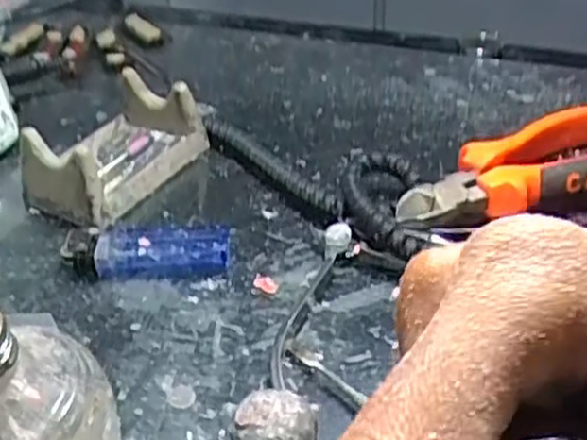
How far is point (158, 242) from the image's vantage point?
1.204ft

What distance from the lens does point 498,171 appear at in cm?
37.9

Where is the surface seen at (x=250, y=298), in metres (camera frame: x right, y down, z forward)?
(-0.020, 0.037, 0.348)

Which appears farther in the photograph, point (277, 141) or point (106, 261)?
point (277, 141)

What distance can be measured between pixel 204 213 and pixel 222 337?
9.7 centimetres

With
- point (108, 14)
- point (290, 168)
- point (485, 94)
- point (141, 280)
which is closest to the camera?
point (141, 280)

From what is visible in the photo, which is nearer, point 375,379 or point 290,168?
point 375,379

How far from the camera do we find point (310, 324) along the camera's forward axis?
0.34 metres

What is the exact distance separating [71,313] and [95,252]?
3.3 cm

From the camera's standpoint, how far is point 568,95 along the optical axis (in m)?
0.49

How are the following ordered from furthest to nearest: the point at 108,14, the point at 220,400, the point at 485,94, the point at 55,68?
1. the point at 108,14
2. the point at 55,68
3. the point at 485,94
4. the point at 220,400

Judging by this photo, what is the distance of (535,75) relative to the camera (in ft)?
1.67

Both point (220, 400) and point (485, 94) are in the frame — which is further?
point (485, 94)

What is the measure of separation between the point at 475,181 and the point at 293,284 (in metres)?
0.11

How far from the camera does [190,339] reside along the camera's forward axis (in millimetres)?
330

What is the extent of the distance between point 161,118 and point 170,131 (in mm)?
10

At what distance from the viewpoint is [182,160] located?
441 millimetres

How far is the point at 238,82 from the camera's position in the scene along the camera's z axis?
53.5cm

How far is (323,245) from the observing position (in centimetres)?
37.4

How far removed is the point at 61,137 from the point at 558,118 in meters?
0.30

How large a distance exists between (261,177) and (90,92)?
0.601 ft

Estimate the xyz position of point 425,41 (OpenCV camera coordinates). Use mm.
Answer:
(102, -139, 589)

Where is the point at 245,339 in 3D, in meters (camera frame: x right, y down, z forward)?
(-0.021, 0.053, 0.330)
